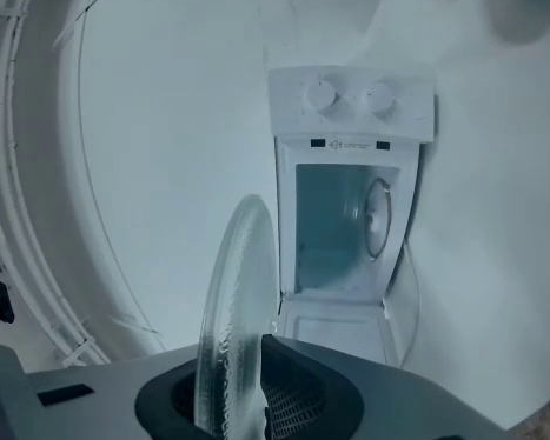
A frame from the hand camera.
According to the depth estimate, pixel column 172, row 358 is six centimetres from the camera.
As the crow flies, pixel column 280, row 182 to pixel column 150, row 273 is one hundred three centimetres.
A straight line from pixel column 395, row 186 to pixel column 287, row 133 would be twenty-one centimetres long.
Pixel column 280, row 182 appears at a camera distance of thirty-one centimetres.
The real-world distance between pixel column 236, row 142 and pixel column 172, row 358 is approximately sixty-five centimetres.
